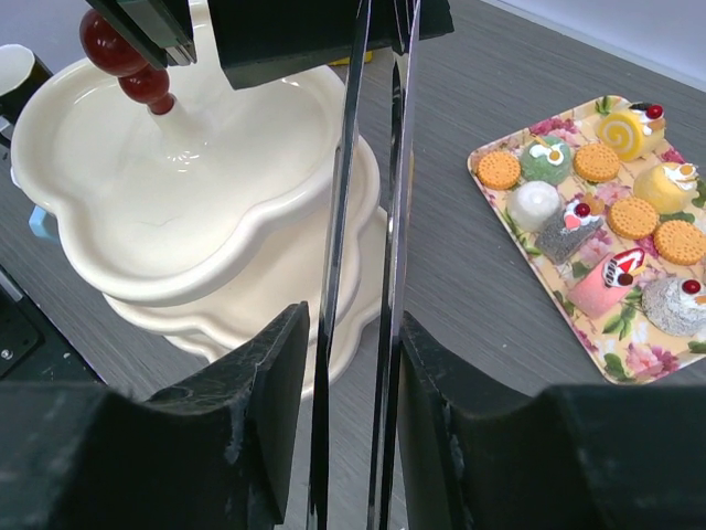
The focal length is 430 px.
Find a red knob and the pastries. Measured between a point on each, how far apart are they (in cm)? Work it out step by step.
Red knob: pixel (117, 50), depth ≈ 18.8 cm
Pastries: pixel (539, 159), depth ≈ 46.7 cm
Gap in the image plane ≈ 30.7 cm
Depth gap = 46.7 - 18.8 = 27.9 cm
Straight-line distance = √(gap in the image plane² + depth gap²) = √(30.7² + 27.9²) = 41.5 cm
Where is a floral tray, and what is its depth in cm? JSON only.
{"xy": [611, 352], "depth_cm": 40.9}
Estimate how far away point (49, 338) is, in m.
0.480
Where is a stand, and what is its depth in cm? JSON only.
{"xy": [167, 211], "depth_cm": 24.2}
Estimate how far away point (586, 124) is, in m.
0.513
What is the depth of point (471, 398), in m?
0.072
